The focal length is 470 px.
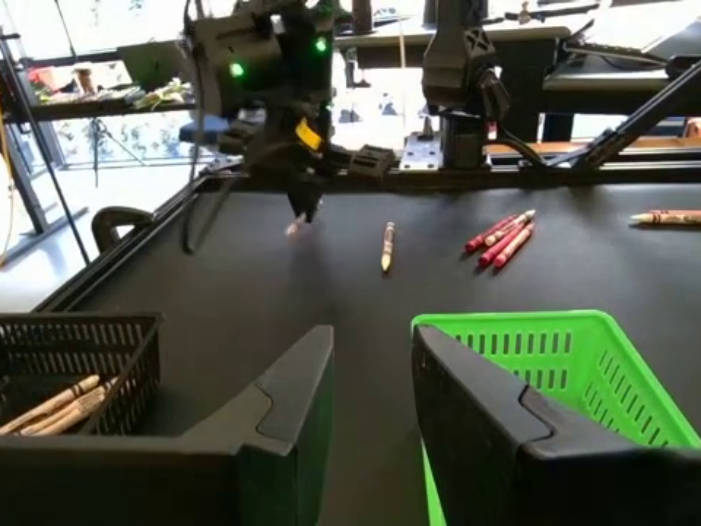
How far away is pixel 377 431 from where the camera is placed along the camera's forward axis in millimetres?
292

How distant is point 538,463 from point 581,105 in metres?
0.926

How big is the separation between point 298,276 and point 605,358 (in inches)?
10.56

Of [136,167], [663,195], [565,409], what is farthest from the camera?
[136,167]

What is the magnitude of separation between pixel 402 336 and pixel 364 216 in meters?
0.219

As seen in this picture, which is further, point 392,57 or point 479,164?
point 392,57

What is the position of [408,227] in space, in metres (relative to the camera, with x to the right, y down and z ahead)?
(0.062, -0.039, 0.527)

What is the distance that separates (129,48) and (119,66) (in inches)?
11.36

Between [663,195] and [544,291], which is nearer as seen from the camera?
[544,291]

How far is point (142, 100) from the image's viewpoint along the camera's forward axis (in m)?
1.869

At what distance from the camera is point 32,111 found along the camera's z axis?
1913 mm

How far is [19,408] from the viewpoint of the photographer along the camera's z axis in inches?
12.31

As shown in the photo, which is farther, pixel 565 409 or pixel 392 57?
pixel 392 57

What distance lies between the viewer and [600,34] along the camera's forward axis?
944mm

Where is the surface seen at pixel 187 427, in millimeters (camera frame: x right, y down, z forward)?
(-107, 107, 300)

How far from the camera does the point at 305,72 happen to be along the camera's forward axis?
1.325 ft

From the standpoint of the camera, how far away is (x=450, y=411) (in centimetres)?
8.0

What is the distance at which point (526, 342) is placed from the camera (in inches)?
11.28

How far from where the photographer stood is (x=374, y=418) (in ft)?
0.990

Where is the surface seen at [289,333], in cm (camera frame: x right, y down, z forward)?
(-5.0, 5.7, 38.1)

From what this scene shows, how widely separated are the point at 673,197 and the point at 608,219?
96mm

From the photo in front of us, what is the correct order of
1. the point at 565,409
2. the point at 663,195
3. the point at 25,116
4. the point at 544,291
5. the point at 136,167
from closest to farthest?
the point at 565,409, the point at 544,291, the point at 663,195, the point at 25,116, the point at 136,167

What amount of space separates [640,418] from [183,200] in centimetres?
55.3
